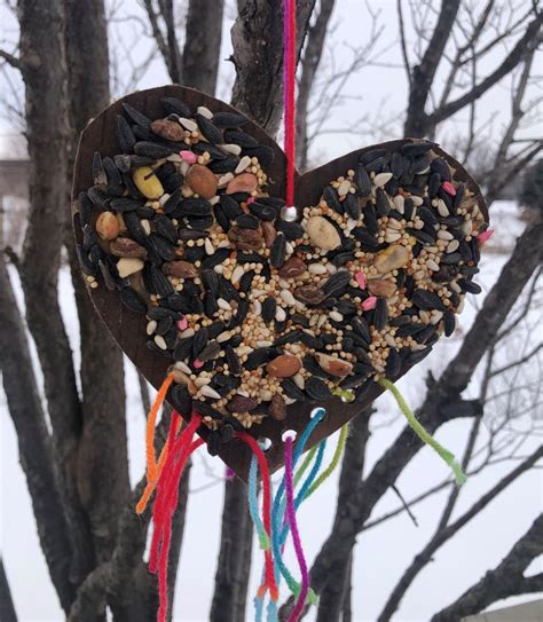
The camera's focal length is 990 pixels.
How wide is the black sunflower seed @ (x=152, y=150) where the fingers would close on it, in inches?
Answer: 0.2
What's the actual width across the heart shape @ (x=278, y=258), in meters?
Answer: 0.135
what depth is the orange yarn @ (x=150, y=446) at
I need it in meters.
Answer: 0.335
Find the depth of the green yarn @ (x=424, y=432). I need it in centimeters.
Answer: 34.7
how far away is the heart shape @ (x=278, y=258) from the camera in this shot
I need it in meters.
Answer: 0.339
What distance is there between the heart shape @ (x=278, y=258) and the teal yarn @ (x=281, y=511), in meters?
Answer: 0.092
